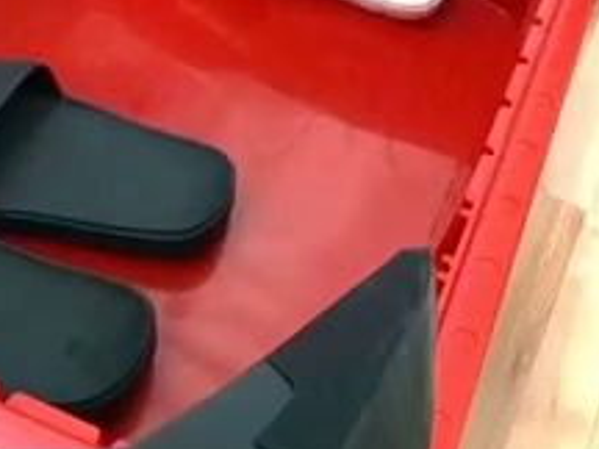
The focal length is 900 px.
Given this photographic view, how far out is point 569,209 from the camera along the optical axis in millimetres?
603

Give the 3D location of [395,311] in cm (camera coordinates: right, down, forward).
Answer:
(0.9, 0.8, 8.5)

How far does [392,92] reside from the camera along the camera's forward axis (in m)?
0.643

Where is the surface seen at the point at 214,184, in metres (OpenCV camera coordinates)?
(-0.045, -0.024, 0.533)

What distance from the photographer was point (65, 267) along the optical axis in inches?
19.33

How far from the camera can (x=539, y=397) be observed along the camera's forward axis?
0.512 m

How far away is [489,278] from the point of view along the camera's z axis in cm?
31.7

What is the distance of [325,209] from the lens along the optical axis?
57.5cm

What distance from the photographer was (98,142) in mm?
542

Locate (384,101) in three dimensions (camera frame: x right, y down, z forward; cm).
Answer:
(6.1, -8.8, 63.9)

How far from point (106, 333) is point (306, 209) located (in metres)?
0.153

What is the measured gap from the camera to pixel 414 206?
58.4 centimetres

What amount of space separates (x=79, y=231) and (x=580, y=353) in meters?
0.295

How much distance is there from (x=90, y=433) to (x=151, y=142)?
29.9 cm

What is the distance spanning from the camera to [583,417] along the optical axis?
50.6 centimetres
